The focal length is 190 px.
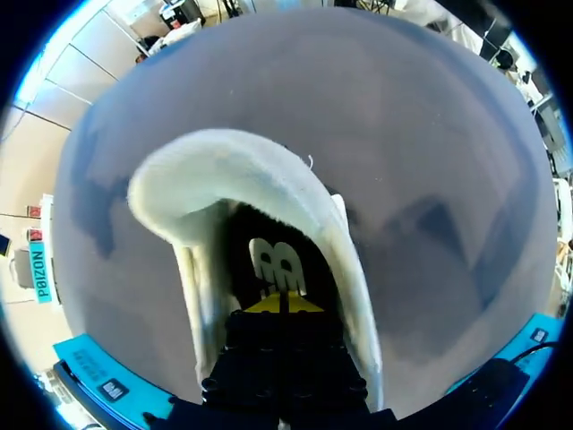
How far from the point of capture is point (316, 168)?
0.148m

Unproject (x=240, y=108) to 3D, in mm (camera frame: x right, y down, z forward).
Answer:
(-45, -110, 163)

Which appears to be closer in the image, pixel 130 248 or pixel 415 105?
pixel 415 105

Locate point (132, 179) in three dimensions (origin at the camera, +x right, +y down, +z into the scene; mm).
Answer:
(-194, -50, 178)

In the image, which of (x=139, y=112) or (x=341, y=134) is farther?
(x=139, y=112)

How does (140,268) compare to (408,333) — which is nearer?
(408,333)

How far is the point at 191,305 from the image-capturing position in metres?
0.066

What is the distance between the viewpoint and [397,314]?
13.0cm

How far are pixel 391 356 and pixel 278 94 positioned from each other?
0.927 ft

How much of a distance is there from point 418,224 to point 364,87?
0.145 meters

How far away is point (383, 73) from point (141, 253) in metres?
0.344

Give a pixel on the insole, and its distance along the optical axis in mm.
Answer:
(278, 263), 112 mm

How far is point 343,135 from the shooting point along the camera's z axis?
14.7 cm

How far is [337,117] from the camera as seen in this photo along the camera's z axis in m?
0.149

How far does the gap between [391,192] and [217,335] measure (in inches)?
6.17

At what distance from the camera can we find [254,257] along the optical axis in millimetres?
115

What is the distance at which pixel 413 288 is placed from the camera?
0.130 metres

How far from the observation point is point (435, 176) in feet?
0.435
